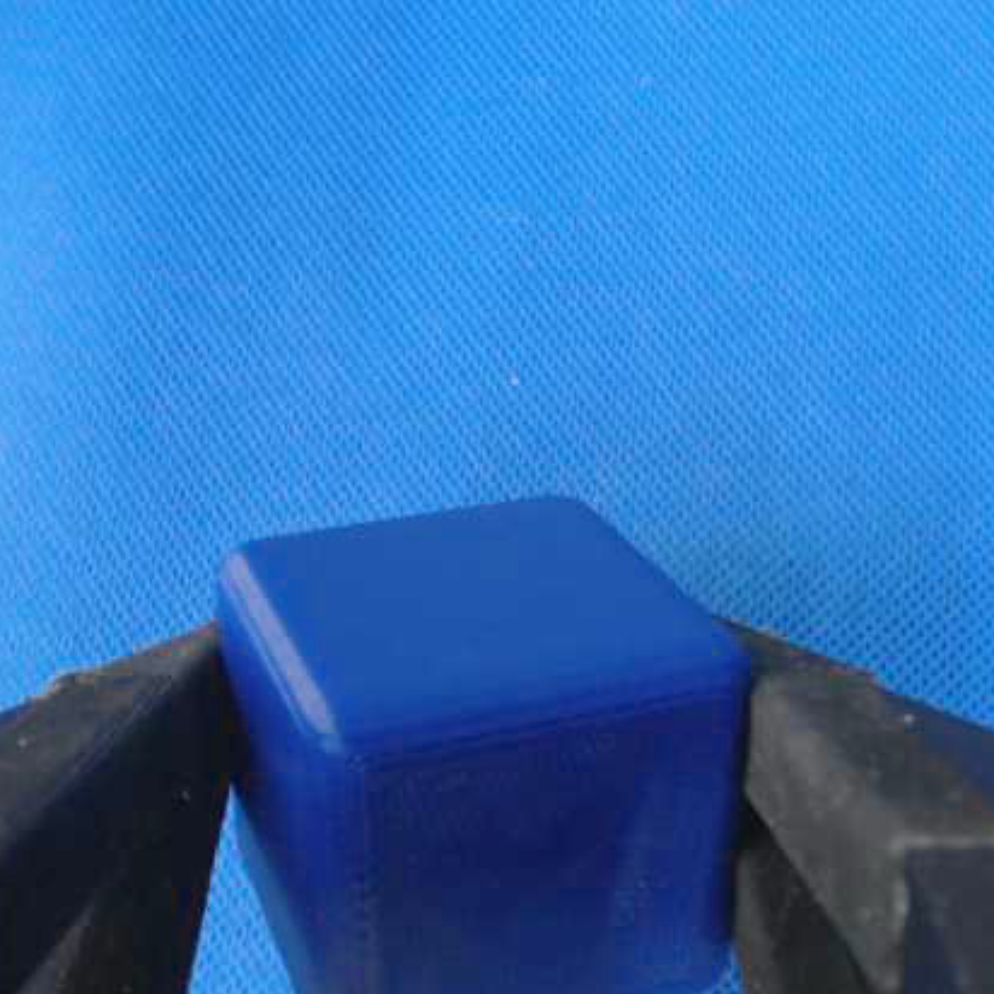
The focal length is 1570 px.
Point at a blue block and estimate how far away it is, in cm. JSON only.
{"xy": [488, 794], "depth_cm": 12.6}
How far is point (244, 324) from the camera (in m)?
0.21
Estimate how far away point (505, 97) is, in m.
0.22
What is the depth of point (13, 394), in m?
0.21
